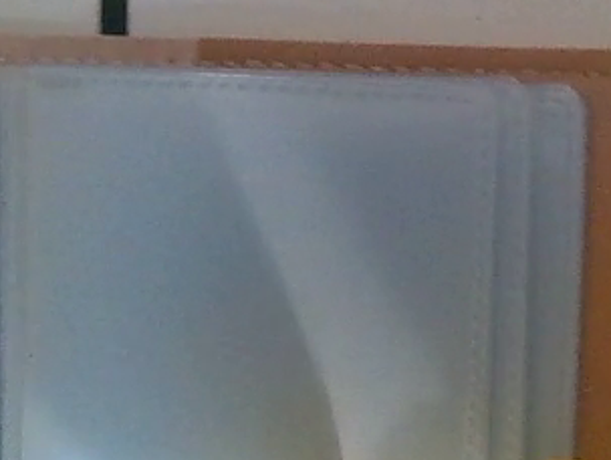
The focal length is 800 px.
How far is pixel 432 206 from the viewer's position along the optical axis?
0.094m

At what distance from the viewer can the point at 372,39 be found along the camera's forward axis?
0.321ft

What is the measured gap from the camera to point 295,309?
0.099 m

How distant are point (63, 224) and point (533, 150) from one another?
0.190 ft

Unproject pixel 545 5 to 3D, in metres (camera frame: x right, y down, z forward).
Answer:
(0.029, -0.027, 0.093)

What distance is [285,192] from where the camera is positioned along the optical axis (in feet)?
0.319

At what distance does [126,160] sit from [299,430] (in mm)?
39

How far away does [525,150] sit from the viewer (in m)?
0.091

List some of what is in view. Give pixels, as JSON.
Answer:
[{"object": "clear sleeve", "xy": [186, 267]}]

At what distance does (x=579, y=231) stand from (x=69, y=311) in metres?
0.063

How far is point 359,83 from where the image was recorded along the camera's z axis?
0.095 metres

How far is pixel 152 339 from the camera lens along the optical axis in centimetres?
10.2

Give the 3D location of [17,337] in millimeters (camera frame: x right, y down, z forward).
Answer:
(-35, 13, 106)

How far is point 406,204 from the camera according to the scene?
0.311ft
